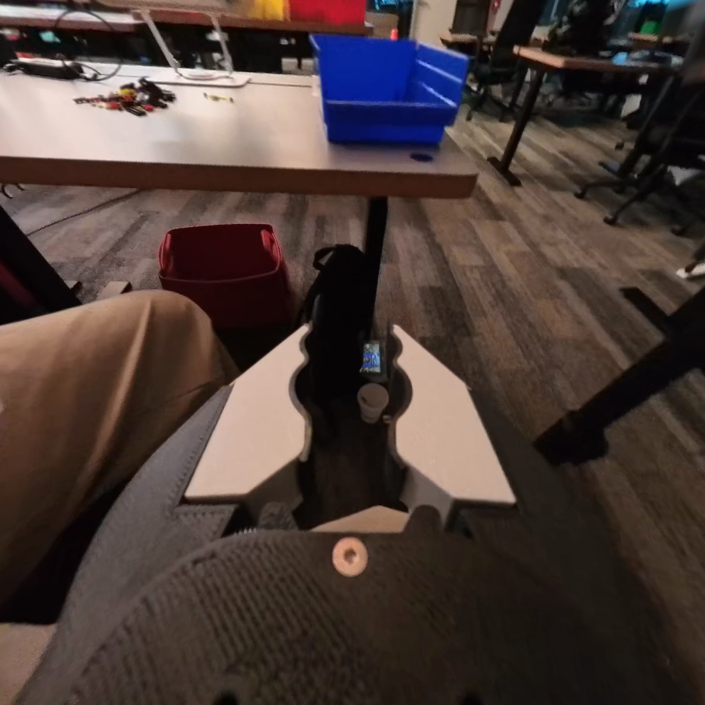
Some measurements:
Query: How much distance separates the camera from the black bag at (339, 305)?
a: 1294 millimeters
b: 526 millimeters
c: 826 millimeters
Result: c
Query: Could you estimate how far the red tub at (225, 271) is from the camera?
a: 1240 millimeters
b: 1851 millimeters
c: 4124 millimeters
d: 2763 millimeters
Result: a
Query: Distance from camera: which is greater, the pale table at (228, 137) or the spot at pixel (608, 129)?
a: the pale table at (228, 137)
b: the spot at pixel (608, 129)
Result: b
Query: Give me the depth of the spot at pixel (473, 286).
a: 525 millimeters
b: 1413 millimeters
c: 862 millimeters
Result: b
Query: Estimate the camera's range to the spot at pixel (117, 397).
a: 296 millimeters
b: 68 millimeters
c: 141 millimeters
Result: a
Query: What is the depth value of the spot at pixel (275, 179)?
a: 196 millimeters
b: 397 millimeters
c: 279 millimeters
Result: b
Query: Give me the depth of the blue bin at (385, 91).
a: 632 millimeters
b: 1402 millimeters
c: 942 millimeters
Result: a
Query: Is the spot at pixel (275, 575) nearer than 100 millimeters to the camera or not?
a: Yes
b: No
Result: a
